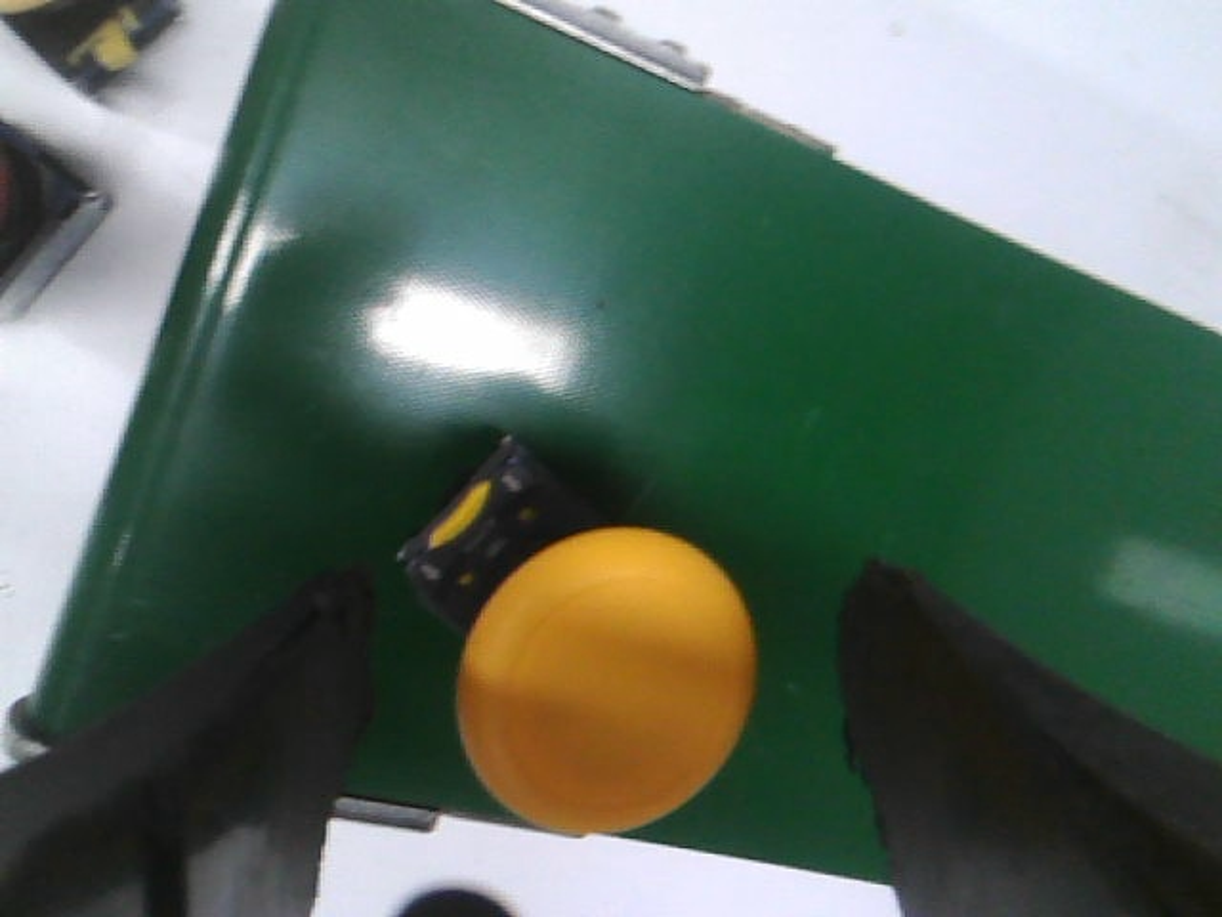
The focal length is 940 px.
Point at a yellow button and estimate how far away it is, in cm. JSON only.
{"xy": [608, 658], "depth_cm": 12.7}
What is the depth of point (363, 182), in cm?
17.2
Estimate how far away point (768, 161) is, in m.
0.19
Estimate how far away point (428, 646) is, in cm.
18.5
